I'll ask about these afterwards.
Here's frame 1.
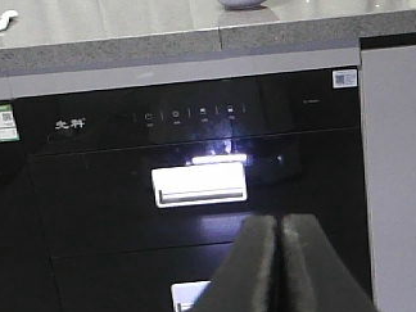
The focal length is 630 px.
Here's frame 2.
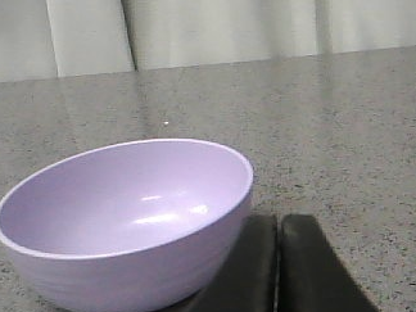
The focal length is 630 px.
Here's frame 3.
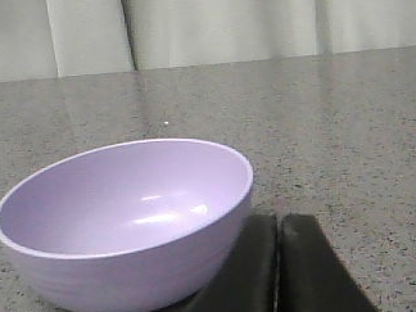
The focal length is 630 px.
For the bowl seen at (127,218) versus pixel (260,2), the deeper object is pixel (260,2).
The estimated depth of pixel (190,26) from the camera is 79.9 cm.
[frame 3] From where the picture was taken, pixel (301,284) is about 9.2 cm away.
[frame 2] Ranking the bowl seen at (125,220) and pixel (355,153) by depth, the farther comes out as pixel (355,153).
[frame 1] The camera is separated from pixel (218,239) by 120.0 cm.
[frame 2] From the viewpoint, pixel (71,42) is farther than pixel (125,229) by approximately 40.6 cm.
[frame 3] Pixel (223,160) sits 37.8 cm from the camera.
